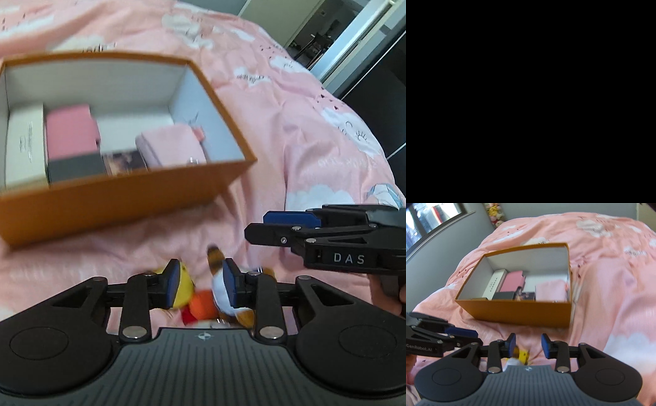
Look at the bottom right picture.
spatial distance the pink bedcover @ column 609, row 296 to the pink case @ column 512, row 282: 0.301 meters
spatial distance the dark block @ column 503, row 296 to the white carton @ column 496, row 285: 0.067 meters
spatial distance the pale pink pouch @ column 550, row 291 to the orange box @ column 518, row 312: 0.106 meters
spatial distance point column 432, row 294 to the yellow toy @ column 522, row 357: 0.425 meters
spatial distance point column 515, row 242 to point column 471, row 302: 0.430 meters
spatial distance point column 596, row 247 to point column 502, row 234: 0.693 meters
